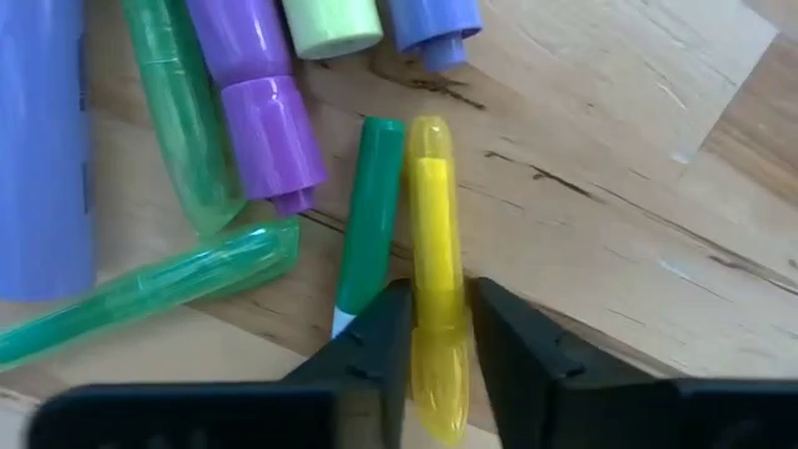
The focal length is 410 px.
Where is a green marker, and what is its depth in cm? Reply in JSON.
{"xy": [372, 225], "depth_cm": 8.7}
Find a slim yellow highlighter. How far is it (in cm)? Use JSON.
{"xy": [434, 250], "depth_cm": 9.0}
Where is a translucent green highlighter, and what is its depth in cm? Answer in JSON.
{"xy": [149, 289], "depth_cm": 8.8}
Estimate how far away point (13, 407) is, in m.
0.100
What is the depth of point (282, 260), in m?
0.090
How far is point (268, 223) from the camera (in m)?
0.088
